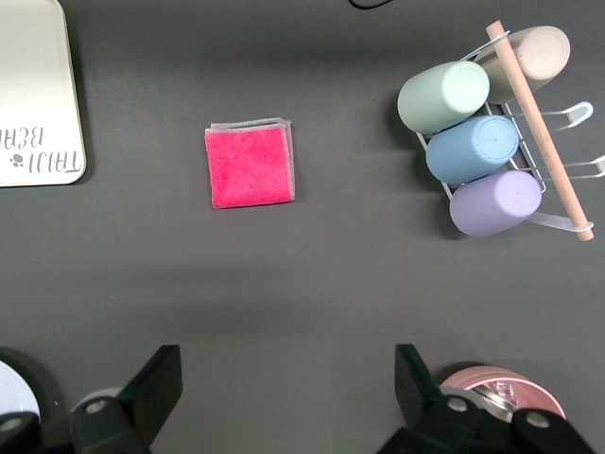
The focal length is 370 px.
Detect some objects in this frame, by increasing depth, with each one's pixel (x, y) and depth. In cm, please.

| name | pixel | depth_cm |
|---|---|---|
| beige cup | [542, 53] | 37.3 |
| green cup | [439, 97] | 39.5 |
| blue cup | [472, 149] | 40.0 |
| purple cup | [488, 205] | 41.6 |
| pink bowl | [528, 393] | 52.6 |
| pink cloth | [250, 164] | 53.4 |
| white cup rack | [524, 160] | 53.6 |
| white plate | [41, 138] | 54.2 |

